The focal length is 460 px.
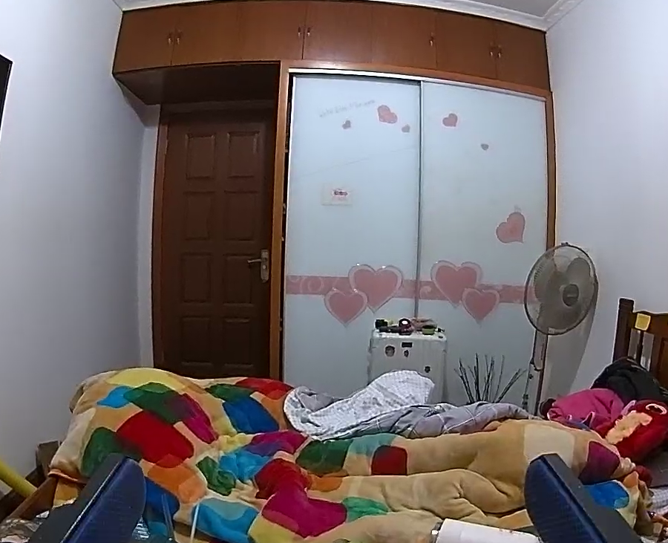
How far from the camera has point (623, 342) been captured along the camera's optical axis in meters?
1.609

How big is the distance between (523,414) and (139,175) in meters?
2.797

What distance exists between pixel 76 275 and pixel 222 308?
1.119 m

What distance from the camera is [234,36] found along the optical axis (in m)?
2.330

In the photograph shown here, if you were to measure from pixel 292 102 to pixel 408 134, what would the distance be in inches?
25.84

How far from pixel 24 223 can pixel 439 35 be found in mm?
2346

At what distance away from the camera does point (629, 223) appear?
5.566 ft

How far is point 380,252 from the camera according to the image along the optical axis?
242.4cm

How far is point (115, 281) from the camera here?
2.585m

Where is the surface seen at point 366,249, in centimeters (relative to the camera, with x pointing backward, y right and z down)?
(-242.4, 17.1, -11.6)

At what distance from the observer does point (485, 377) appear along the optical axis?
2.404 metres

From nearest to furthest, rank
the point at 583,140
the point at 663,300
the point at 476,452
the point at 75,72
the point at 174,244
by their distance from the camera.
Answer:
the point at 476,452 → the point at 663,300 → the point at 75,72 → the point at 583,140 → the point at 174,244

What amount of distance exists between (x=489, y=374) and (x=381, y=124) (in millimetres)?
1503

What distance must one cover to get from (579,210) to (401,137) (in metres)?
1.026

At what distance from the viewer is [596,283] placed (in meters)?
1.936

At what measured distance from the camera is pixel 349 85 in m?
2.404

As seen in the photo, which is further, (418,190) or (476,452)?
(418,190)

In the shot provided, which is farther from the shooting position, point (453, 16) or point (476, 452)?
point (453, 16)

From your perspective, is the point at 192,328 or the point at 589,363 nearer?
the point at 589,363

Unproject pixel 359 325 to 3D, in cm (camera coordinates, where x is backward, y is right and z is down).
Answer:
(-242.5, 13.7, 28.8)

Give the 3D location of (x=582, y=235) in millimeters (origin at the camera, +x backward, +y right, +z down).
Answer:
(-2122, 1282, -217)

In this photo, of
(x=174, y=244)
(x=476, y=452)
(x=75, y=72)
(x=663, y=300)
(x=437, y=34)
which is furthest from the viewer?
(x=174, y=244)

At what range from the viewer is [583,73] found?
2.002 m
